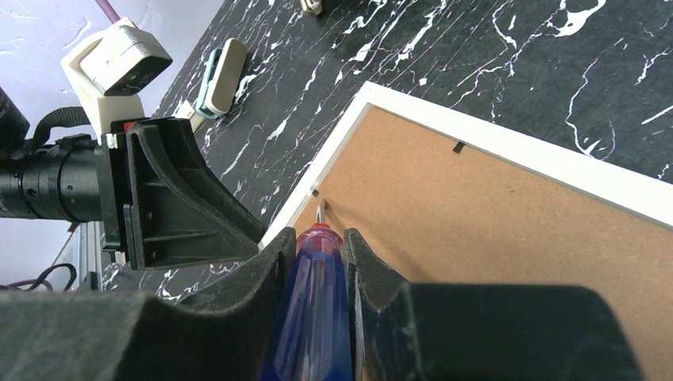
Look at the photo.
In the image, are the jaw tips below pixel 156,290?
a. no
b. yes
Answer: a
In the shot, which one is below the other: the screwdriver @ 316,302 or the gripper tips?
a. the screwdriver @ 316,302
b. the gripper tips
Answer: a
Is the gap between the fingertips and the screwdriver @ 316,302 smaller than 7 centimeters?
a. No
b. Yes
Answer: b
